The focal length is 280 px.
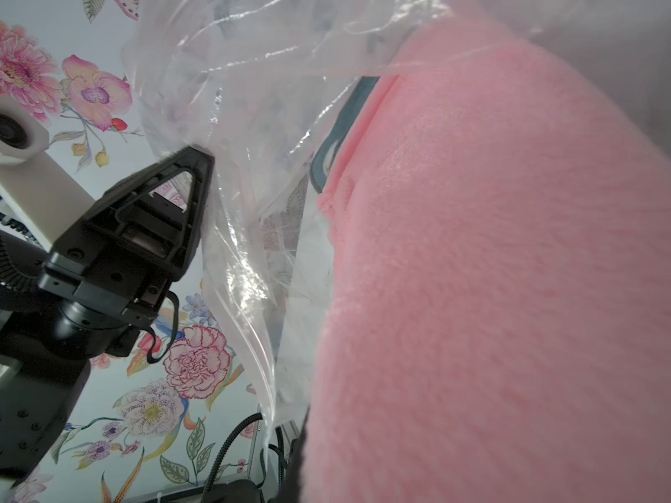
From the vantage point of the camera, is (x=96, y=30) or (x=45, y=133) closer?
(x=45, y=133)

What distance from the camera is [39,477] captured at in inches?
20.18

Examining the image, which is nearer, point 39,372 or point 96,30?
point 39,372

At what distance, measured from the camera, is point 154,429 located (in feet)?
1.94

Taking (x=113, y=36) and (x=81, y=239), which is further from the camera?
(x=113, y=36)

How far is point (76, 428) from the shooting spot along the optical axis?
52.7cm

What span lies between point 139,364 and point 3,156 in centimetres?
52.0

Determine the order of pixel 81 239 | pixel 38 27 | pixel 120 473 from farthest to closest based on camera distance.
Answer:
1. pixel 120 473
2. pixel 38 27
3. pixel 81 239

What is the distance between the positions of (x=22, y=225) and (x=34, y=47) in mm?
435

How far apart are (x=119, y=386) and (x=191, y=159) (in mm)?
582

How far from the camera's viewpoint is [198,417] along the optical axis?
63.1cm

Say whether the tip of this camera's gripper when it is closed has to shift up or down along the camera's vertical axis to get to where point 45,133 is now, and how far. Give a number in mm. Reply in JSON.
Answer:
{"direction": "up", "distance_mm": 117}

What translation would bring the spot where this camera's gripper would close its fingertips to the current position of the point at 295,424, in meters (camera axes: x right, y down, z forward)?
(-0.069, 0.228, 0.394)

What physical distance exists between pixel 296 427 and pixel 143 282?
39.6 centimetres

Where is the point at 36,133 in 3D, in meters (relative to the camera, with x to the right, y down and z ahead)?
(-0.186, -0.068, 0.170)

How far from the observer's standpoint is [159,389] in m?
0.58

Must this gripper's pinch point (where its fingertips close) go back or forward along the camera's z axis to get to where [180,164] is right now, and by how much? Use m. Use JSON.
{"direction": "forward", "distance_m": 0.072}

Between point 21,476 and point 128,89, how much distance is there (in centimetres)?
50.7

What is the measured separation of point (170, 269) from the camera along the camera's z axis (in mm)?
191

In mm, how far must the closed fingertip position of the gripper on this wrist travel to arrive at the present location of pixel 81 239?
171

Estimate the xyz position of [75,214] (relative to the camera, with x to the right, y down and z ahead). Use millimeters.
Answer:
(-170, -23, 181)

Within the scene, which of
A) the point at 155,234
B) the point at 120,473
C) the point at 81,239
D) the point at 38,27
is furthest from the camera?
the point at 120,473

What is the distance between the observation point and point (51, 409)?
206 millimetres

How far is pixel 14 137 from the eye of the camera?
6.26 inches

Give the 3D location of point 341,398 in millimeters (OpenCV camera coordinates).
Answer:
(1, 30, 63)

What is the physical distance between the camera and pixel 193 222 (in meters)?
0.19

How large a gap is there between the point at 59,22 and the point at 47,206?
18.35 inches
